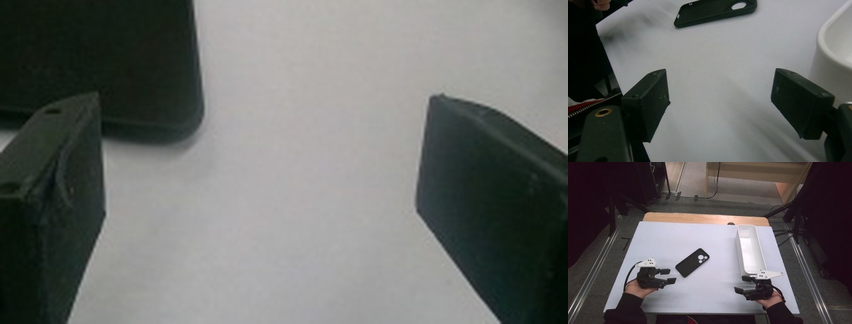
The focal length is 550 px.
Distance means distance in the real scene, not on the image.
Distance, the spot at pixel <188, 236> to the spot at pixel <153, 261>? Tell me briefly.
Just about 1.4 cm.
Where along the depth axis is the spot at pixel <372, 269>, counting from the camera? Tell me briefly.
It's 19.4 cm away.
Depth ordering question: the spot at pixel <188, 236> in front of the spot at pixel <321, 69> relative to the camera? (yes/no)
yes
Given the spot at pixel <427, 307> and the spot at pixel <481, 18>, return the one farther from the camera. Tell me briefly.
The spot at pixel <481, 18>, by depth.
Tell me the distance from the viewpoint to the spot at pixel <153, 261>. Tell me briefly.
The camera is 15.9 cm from the spot at pixel <153, 261>.
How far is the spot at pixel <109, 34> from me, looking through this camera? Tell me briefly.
Roughly 18.6 cm from the viewpoint.
